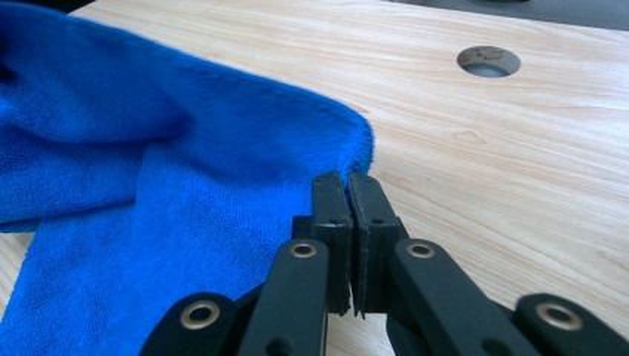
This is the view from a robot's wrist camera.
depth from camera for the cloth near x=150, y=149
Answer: 21.2 cm.
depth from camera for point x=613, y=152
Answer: 19.7 cm.
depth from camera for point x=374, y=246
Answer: 7.5 cm.
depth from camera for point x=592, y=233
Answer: 16.6 cm.
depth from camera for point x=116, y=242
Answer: 18.7 cm.
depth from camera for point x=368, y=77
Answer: 27.7 cm.
